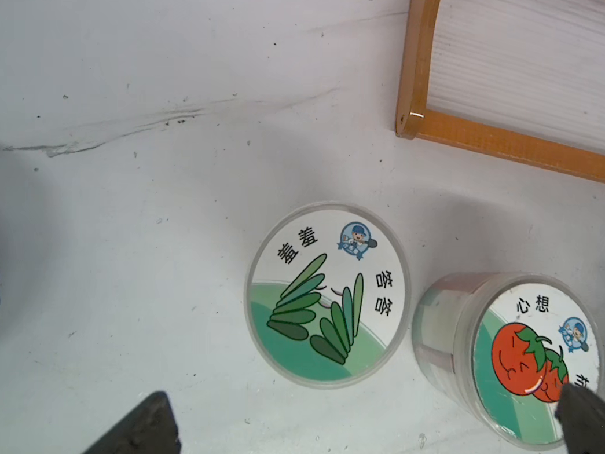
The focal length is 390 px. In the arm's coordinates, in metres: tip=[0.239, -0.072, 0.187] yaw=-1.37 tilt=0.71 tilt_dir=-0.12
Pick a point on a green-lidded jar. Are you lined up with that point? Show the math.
Green-lidded jar: pixel (326, 292)
Where the gripper would land if it went straight down: (309, 341)
Gap right in the image ≈ 0.008 m
Gap up in the image ≈ 0.020 m
Image right, in the arm's axes = (cos(yaw), sin(yaw)) = (cos(-1.37), sin(-1.37)) = (0.199, -0.980)
Image up, in the arm's axes = (-sin(yaw), cos(yaw)) = (0.980, 0.199)
Move = gap right × image right + gap up × image up = 0.008 × (0.199, -0.980) + 0.020 × (0.980, 0.199) = (0.021, -0.004) m
New position = tip + move = (0.239, -0.072) + (0.021, -0.004) = (0.260, -0.076) m
Length of the move = √(0.021² + (-0.004)²) = 0.021 m
Lined up (within 0.02 m)? 0.021 ≥ 0.02, so no
